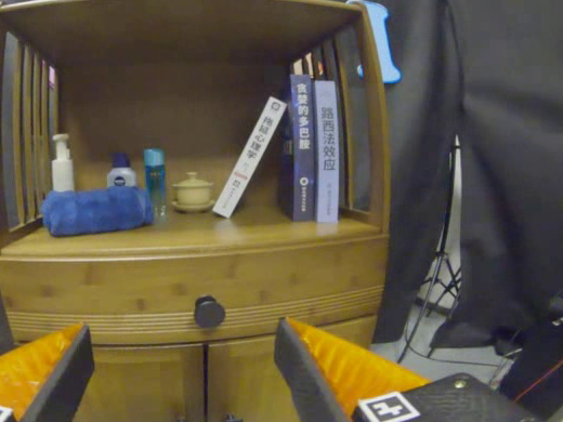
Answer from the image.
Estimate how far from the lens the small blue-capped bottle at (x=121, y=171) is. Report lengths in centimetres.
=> Maybe 65.3 centimeters.
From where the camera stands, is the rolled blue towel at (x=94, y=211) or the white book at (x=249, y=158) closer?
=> the rolled blue towel
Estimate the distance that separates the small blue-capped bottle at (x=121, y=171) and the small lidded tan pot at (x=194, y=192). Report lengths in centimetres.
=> Around 15.9 centimeters.
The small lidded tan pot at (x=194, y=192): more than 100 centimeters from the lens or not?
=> no
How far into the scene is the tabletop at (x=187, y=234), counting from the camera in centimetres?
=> It's about 50.0 centimeters away.
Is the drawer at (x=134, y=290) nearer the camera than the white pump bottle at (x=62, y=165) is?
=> yes
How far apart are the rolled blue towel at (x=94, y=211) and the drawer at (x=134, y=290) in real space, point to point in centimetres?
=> About 16.1 centimeters.
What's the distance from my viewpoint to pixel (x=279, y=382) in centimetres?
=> Roughly 50.5 centimeters.
